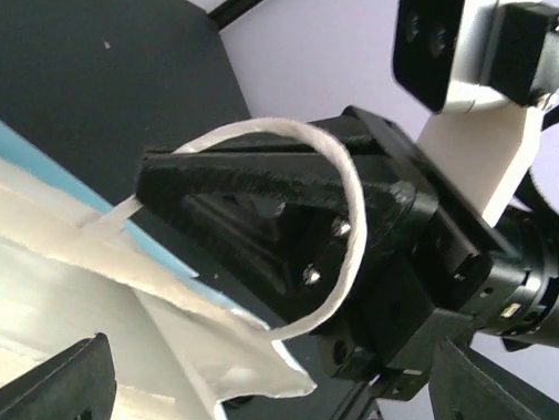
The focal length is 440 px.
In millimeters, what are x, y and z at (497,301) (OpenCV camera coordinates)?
(60, 25, 121)

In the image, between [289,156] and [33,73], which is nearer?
[289,156]

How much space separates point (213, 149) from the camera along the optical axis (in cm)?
14.0

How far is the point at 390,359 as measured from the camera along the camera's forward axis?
5.15 inches

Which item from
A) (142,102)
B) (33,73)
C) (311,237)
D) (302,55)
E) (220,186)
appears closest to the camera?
(220,186)

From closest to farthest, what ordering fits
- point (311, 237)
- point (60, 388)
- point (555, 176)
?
point (60, 388)
point (311, 237)
point (555, 176)

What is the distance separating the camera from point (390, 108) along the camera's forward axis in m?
0.740

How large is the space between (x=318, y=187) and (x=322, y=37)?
72.6cm

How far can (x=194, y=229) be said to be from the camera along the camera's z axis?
0.458 ft

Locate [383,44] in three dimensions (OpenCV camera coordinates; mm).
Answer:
(175, -279, 737)

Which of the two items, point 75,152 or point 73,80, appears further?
point 73,80

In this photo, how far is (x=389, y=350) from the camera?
132 millimetres

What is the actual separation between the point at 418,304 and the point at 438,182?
4.6 cm

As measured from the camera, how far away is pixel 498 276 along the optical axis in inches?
4.53

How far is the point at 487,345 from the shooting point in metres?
0.700

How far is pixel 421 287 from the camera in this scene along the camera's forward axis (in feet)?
0.410

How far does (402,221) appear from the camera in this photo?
12.7 cm

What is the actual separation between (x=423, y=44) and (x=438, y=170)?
0.045m

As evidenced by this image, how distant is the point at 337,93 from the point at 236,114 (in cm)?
18.4

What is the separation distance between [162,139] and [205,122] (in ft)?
0.388

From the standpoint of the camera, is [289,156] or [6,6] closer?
[289,156]

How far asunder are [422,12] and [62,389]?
0.445ft

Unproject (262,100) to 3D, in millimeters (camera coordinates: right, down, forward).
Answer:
(-33, -211, 839)
